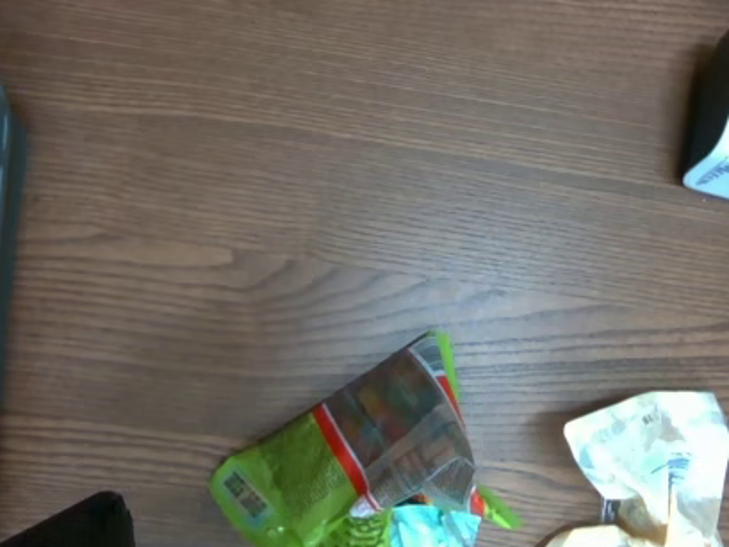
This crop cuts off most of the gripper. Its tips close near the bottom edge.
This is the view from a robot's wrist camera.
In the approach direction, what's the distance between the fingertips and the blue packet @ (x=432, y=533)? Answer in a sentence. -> Along the gripper's pointing direction, the blue packet @ (x=432, y=533) lies ahead of the fingertips by 0.181 m.
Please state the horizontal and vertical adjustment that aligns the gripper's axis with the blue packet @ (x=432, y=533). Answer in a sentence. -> To line the gripper up with the blue packet @ (x=432, y=533) in its own frame, it should move 0.002 m right and 0.190 m down.
